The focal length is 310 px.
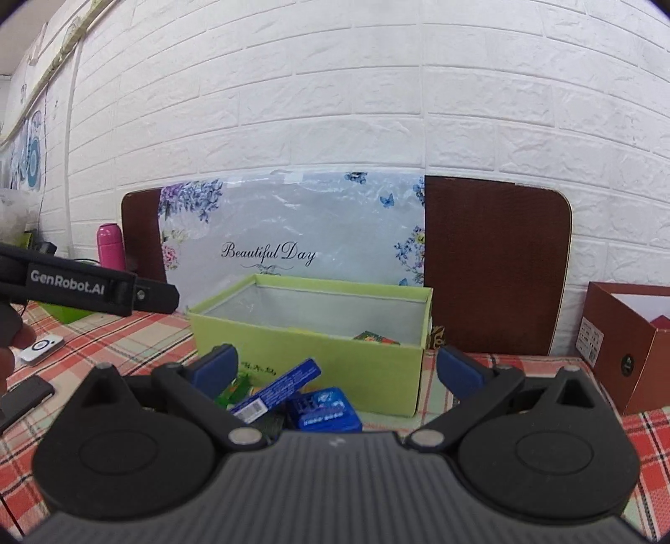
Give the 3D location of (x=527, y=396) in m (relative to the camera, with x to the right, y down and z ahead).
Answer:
(0.057, 0.037, 0.074)

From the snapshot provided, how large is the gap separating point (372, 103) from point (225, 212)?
0.928 ft

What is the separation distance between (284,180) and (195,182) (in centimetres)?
18.5

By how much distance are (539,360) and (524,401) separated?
36.5 centimetres

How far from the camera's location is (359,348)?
27.9 cm

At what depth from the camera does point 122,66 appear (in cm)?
51.6

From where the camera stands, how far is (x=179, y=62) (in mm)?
467

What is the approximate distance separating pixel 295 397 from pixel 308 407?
0.019 meters

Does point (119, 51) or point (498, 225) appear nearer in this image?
point (498, 225)

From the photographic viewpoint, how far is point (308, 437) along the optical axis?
0.185ft

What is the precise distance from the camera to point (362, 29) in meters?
0.364

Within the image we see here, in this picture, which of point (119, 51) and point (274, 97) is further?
point (119, 51)

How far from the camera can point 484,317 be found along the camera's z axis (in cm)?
39.4

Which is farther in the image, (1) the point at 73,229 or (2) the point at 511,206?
(1) the point at 73,229

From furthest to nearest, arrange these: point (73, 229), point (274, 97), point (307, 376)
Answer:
point (73, 229), point (274, 97), point (307, 376)

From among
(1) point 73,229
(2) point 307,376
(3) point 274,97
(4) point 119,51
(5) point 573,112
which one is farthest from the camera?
(1) point 73,229

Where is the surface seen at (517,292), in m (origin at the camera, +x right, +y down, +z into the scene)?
(0.246, 0.029, 0.371)

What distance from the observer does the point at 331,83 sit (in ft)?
1.320

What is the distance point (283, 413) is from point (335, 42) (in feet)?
1.621

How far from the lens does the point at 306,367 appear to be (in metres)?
0.257

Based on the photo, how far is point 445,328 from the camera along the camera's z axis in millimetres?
415

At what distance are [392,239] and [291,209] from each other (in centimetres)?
15.2

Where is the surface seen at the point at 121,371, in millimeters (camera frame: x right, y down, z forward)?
(-304, 143, 348)
